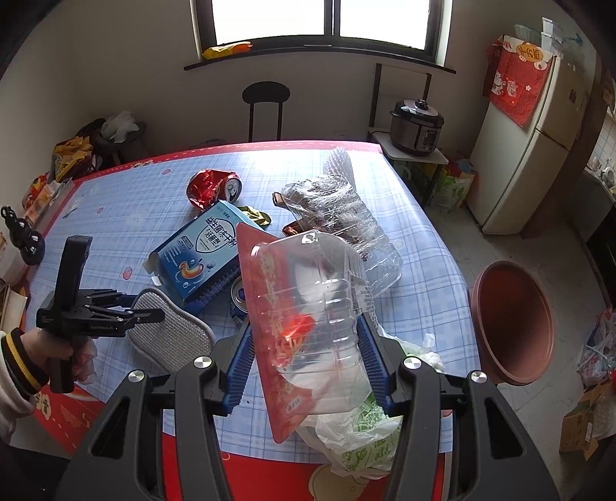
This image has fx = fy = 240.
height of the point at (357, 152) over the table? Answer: Its height is 0 mm.
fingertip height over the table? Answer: The tips are 162 mm up.
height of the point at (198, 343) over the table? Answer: Its height is 40 mm.
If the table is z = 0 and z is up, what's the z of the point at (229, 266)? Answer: Its height is 44 mm.
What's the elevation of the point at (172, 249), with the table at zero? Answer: Its height is 46 mm.
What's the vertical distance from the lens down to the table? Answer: The camera is at 288 mm.
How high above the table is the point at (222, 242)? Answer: Its height is 47 mm.
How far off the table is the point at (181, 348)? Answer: It's 35 mm up.
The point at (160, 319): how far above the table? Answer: It's 46 mm up.
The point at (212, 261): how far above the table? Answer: Its height is 46 mm.
